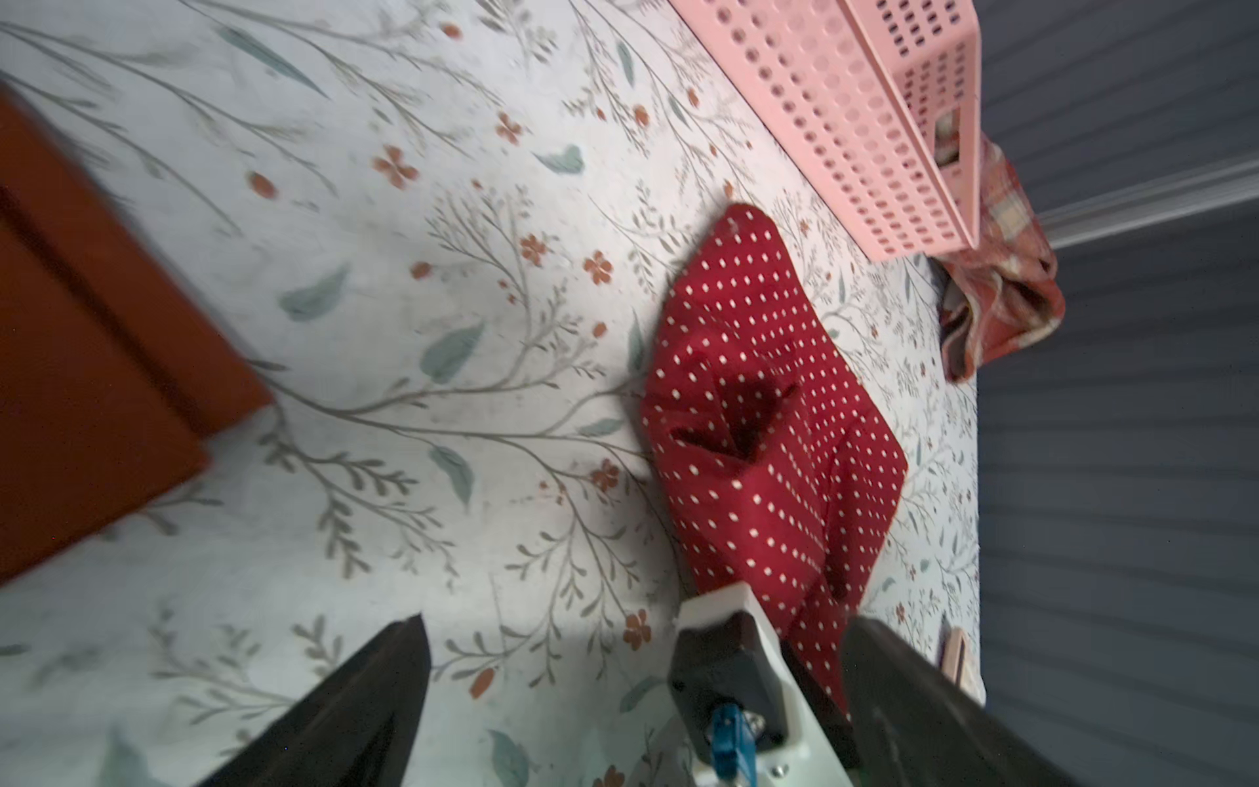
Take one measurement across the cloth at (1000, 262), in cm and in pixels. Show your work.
Physical span ≈ 24.3 cm
Opposite edges: (995, 145), (1004, 355)
Span in the image = √((1004 - 995)² + (355 - 145)²) = 210 px
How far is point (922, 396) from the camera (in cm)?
49.5
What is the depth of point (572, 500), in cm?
19.8
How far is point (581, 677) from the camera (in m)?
0.194
